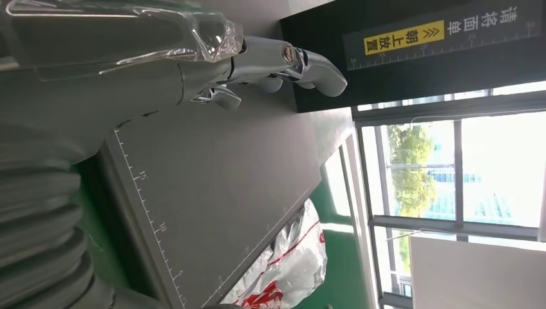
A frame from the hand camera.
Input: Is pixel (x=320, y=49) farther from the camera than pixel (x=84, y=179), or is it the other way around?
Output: Pixel (x=320, y=49) is the farther one.
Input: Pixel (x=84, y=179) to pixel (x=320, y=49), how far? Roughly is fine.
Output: 0.27 metres
